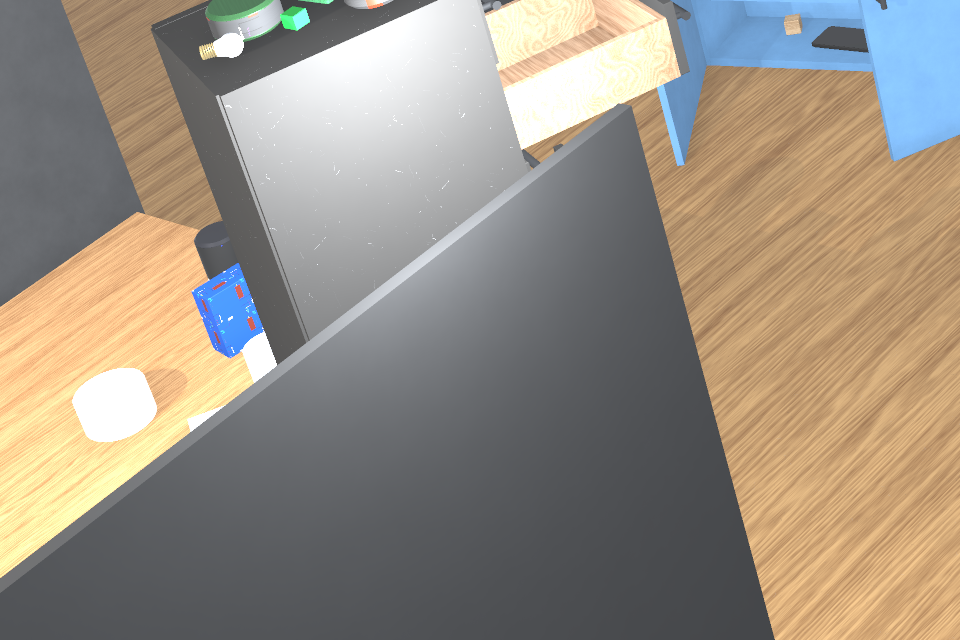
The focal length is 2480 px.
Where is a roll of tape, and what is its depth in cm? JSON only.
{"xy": [114, 404], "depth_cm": 326.4}
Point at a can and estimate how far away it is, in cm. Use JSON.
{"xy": [243, 17], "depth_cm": 276.5}
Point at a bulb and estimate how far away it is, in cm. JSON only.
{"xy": [223, 47], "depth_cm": 274.1}
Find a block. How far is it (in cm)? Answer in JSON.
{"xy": [294, 18], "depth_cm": 276.4}
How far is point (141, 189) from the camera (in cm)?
534.4
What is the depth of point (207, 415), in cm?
322.4
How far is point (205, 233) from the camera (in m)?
3.438
